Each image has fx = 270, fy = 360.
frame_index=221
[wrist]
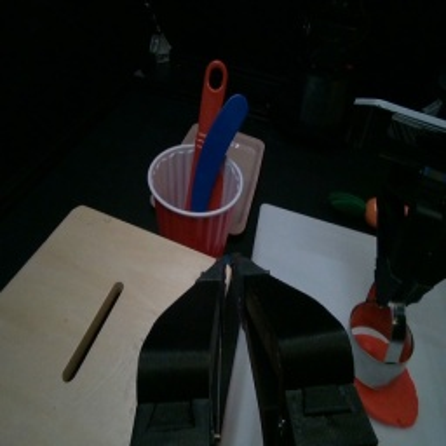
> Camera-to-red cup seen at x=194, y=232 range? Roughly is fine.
roughly 26 centimeters
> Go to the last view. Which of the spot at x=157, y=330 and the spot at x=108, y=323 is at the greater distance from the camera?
the spot at x=108, y=323
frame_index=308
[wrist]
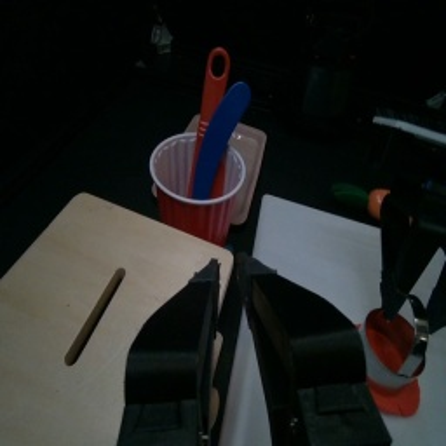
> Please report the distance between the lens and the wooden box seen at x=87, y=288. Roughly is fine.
roughly 19 centimeters
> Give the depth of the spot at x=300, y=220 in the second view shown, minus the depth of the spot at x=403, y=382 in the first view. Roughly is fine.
12 centimeters
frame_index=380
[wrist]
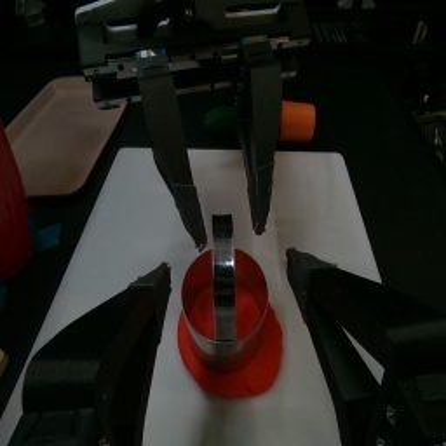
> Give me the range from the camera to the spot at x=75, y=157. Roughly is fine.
roughly 32 centimeters
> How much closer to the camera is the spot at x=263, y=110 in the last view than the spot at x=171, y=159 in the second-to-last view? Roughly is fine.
14 centimeters
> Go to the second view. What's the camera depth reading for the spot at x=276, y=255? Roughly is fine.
roughly 35 centimeters
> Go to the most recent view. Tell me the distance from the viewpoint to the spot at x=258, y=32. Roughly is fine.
roughly 16 centimeters
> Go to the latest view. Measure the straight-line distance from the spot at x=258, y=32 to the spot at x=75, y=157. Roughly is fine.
roughly 25 centimeters
